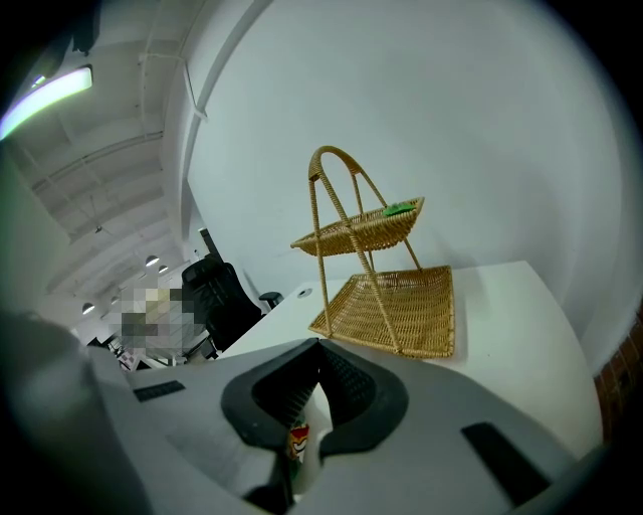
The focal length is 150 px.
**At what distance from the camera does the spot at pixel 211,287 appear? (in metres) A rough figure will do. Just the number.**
1.04

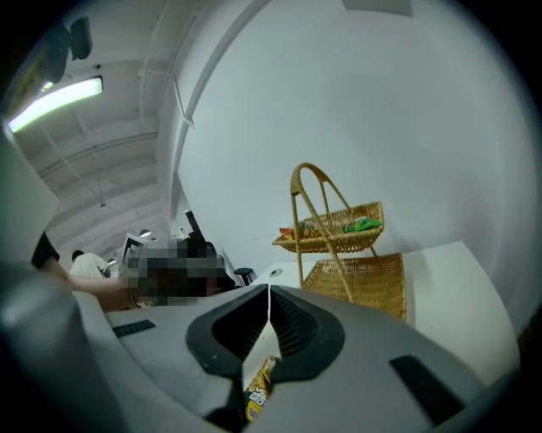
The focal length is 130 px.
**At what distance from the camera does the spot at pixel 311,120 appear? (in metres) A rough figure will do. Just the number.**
0.38

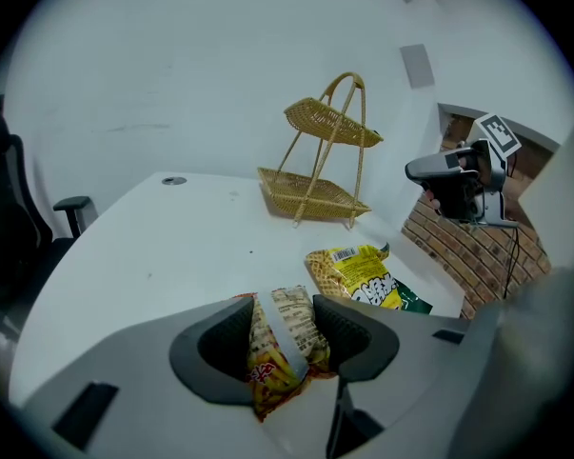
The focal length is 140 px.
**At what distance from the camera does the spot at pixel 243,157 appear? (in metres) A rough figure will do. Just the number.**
0.47

